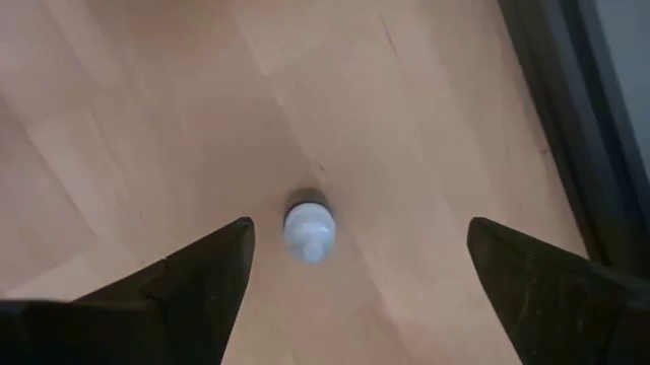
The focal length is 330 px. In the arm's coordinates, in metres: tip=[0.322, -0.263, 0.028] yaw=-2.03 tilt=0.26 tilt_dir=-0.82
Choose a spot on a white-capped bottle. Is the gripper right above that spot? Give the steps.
White-capped bottle: at (308, 232)
Where the gripper would land: (341, 213)
Gap right in the image ~ -0.016 m
Gap up in the image ~ 0.002 m
Image right, in the arm's axes = (cos(yaw), sin(yaw)) = (cos(-2.03), sin(-2.03)) = (-0.443, -0.896)
Image up, in the arm's axes = (-sin(yaw), cos(yaw)) = (0.896, -0.443)
Move = gap right * image right + gap up * image up = -0.016 * (-0.443, -0.896) + 0.002 * (0.896, -0.443) = (0.009, 0.013) m
New position = tip + move = (0.322, -0.263) + (0.009, 0.013) = (0.331, -0.250) m
Length of the move = sqrt(0.009**2 + 0.013**2) = 0.016 m
Lined up (within 0.02 m)? 0.016 < 0.02, so yes
